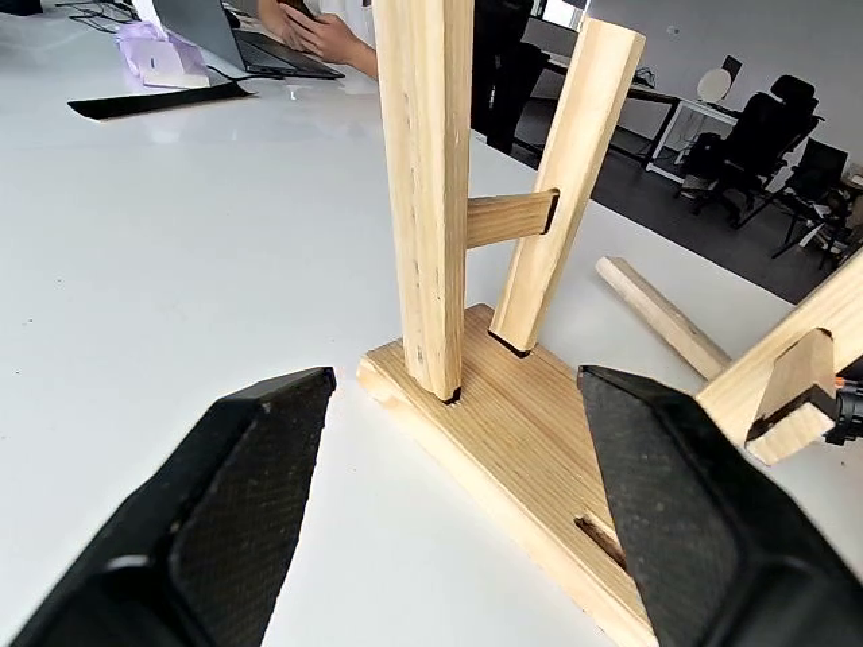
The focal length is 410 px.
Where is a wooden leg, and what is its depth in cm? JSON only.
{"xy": [607, 54], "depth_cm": 20.9}
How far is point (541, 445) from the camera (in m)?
0.26
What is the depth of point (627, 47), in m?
0.20
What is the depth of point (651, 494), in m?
0.07
